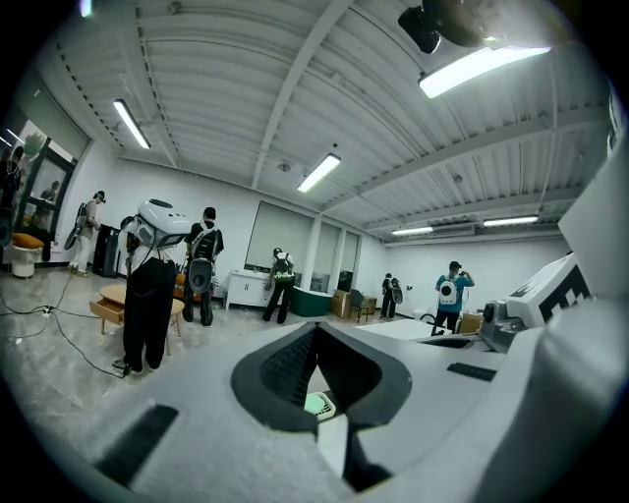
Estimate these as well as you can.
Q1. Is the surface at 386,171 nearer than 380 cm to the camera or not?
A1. yes

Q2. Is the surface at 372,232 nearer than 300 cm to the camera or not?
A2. no

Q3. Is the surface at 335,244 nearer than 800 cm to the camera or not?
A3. yes

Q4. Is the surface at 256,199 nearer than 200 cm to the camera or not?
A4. no

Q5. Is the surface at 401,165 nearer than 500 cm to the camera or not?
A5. yes

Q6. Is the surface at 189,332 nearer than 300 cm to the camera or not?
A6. yes

